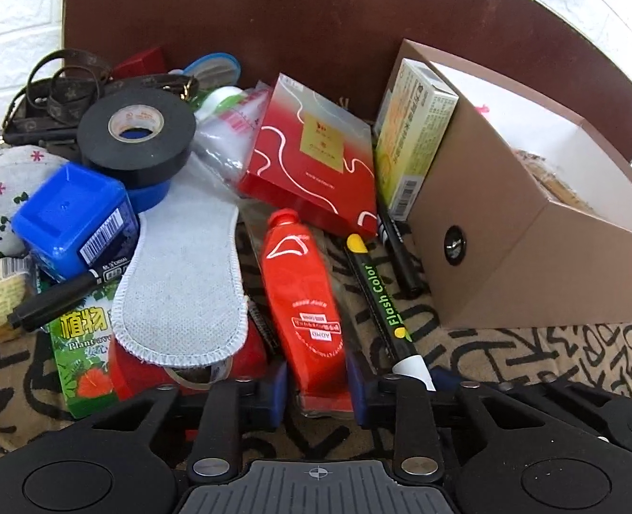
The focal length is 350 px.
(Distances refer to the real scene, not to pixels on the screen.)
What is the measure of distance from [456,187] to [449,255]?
0.046 metres

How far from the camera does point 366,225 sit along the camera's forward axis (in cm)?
24.3

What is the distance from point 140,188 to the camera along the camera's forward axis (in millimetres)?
190

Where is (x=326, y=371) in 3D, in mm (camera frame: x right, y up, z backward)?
(4, -48, -143)

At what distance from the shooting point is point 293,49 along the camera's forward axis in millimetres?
318

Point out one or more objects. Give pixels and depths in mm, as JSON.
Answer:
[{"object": "red tube", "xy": [303, 298], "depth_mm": 157}, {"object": "brown cardboard box", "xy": [538, 251], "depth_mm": 165}, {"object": "black pen", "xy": [398, 251], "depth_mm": 248}, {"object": "yellow-green carton", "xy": [415, 131], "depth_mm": 234}, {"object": "grey insole", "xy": [187, 279], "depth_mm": 157}]

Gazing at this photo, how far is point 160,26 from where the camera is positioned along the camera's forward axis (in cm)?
27.6

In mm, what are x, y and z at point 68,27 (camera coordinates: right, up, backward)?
(-260, 250, -246)

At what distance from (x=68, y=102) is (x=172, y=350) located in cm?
21.8

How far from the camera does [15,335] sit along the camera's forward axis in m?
0.143

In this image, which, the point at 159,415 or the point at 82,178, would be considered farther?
the point at 82,178

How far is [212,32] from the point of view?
0.958ft

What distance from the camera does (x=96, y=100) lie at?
0.678ft

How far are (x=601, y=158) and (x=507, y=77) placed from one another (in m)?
0.170

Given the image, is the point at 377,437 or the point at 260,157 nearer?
the point at 377,437

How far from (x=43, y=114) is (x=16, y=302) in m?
0.142

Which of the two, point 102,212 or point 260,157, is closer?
point 102,212

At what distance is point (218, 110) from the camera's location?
0.261 m
